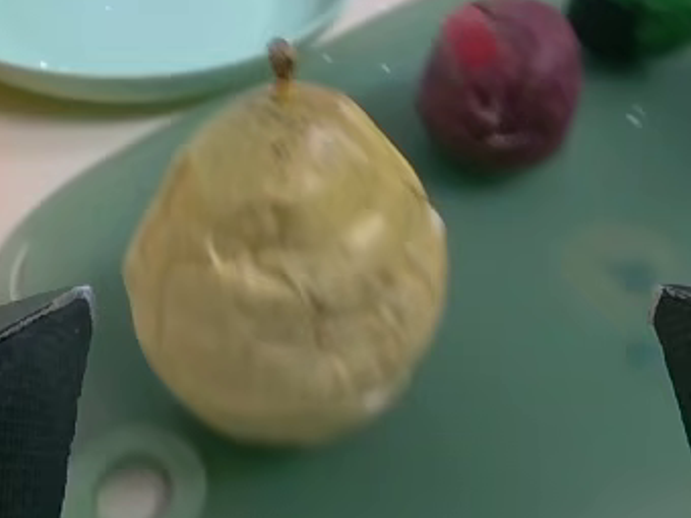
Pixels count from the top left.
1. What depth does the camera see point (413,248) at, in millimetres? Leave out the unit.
171
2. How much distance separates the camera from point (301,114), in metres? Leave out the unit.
0.157
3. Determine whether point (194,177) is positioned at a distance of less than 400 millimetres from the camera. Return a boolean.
true
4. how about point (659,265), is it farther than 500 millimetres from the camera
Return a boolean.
false
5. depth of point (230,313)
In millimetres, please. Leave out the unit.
158
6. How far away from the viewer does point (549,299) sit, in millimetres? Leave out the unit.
244
